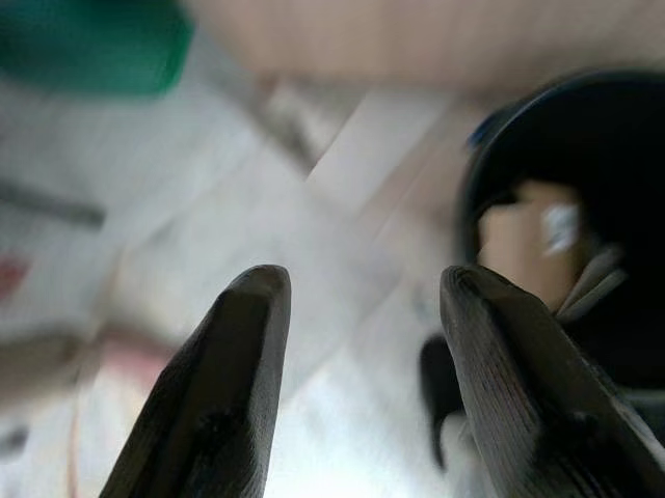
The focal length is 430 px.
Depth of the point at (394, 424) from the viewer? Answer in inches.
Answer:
24.8 in
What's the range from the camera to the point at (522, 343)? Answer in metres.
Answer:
0.064 m
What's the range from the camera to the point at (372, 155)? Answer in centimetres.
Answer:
69.8 cm
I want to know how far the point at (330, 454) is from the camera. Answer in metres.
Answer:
0.641 m
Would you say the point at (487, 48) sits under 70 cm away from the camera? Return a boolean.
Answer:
true
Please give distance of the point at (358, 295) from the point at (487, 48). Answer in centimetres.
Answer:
38.5 cm
